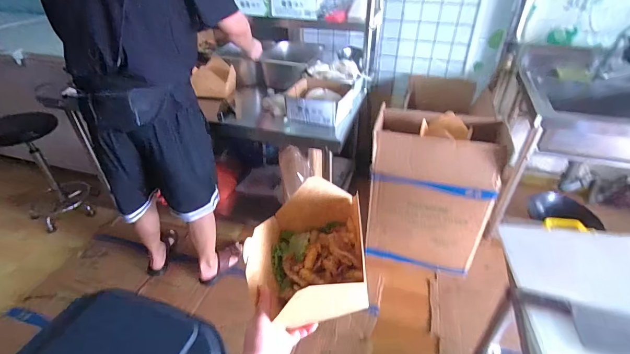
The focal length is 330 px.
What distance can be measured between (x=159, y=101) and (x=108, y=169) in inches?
12.79

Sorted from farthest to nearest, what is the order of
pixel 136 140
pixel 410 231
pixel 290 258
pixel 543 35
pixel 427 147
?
1. pixel 543 35
2. pixel 410 231
3. pixel 427 147
4. pixel 136 140
5. pixel 290 258

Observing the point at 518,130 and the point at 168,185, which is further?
the point at 518,130

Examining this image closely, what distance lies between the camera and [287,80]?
1662mm

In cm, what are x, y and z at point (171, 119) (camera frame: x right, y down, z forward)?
(-45.1, -18.2, 104.8)

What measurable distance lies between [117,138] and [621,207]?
2.65 m

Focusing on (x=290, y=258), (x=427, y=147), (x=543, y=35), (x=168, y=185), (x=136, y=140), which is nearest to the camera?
(x=290, y=258)

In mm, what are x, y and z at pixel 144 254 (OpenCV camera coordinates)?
(-839, 380, 1642)

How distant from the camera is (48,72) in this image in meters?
1.77

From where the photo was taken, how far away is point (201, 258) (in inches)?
59.26

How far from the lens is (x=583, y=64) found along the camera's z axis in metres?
1.69

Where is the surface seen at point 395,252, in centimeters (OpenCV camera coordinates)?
(37.2, 35.1, 154.5)

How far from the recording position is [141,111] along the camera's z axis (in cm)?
97.6

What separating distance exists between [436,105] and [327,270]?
180.1cm

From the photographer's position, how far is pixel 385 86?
212.6 centimetres

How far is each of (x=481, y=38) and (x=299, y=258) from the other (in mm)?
1797

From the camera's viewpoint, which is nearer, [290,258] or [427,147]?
[290,258]

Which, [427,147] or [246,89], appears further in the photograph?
[246,89]

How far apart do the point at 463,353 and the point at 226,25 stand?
1.54 meters

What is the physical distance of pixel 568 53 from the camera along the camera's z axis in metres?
1.74

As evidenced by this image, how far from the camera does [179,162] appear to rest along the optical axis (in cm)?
115.1

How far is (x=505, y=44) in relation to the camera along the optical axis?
1.74 metres

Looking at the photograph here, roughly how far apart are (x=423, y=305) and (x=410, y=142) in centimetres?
74.3
